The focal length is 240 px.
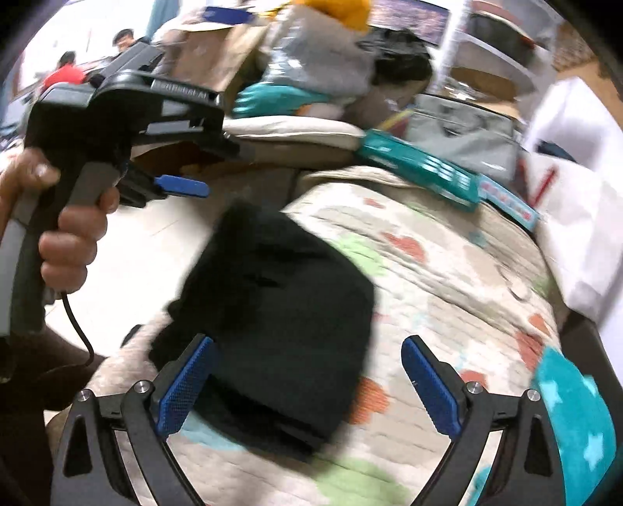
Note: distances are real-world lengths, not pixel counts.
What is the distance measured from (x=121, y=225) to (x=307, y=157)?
76.8cm

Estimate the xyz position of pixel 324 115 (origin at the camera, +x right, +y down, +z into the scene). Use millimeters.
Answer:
(47, -447, 596)

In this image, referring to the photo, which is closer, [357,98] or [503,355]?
[503,355]

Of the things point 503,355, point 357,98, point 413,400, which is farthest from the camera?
point 357,98

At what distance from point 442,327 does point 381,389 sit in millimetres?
139

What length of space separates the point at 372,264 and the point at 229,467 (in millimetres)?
299

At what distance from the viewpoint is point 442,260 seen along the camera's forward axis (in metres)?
0.379

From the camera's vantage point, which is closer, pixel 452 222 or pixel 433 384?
pixel 433 384

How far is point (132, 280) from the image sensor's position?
0.590 m

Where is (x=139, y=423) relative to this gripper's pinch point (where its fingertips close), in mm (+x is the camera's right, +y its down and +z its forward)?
(-53, 11, -81)

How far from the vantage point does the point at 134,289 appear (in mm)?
574

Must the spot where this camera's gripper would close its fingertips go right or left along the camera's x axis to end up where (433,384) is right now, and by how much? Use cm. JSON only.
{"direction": "right", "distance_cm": 4.9}

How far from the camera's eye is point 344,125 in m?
0.504

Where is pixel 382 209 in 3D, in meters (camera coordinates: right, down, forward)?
(0.145, -0.115, 0.444)

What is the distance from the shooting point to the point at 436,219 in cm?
49.8

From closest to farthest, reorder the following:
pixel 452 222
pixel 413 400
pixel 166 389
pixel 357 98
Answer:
pixel 166 389 < pixel 413 400 < pixel 452 222 < pixel 357 98

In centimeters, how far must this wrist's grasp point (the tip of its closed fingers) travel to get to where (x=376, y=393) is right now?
13.7

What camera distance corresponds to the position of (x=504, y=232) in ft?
1.475

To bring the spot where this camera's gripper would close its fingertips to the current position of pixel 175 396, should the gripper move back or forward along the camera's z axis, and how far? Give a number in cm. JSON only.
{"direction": "back", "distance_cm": 6.0}

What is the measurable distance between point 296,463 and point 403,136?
864 mm

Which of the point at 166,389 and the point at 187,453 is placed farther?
the point at 187,453

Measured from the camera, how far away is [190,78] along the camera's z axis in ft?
1.932

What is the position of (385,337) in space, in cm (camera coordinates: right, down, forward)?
(9.0, 8.0, 25.8)

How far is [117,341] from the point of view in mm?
454

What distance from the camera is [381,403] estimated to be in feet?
0.665

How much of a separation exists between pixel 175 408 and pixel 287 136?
0.550 m

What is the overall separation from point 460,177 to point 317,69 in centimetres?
49.8
